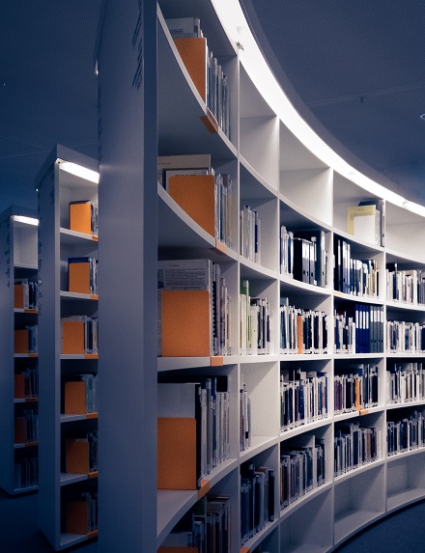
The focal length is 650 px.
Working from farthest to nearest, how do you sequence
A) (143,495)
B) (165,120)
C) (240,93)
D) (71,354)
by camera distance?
(71,354) > (240,93) > (165,120) > (143,495)

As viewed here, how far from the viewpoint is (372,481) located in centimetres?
497

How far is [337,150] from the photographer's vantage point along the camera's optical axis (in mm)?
4056

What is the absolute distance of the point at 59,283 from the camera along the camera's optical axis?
4.29m

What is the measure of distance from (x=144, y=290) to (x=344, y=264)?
313cm

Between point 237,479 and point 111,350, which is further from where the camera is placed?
point 237,479

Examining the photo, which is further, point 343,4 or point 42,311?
point 42,311

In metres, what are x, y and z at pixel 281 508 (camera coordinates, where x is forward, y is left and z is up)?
(3.28, -0.36, -1.21)

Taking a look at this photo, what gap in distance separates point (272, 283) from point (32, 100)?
91.0 inches

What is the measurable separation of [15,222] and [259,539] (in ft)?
13.6

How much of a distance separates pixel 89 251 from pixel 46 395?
1.13 metres

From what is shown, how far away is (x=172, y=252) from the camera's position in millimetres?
2472

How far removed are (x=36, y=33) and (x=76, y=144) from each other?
6.04ft

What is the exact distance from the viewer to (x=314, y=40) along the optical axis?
11.4 feet

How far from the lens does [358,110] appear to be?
4347 millimetres

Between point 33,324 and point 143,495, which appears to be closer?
point 143,495

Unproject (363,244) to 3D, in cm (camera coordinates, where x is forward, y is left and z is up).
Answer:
(475, -110, 22)

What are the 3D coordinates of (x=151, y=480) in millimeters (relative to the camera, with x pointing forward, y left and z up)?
(1493, 145, -479)

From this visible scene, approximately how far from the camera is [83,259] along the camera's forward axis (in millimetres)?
4666

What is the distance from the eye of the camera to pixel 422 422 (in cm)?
555

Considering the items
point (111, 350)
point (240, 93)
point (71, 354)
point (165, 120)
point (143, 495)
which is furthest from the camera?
point (71, 354)

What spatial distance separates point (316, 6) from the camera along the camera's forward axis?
3.18 metres

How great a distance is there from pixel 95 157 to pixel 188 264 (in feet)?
12.0
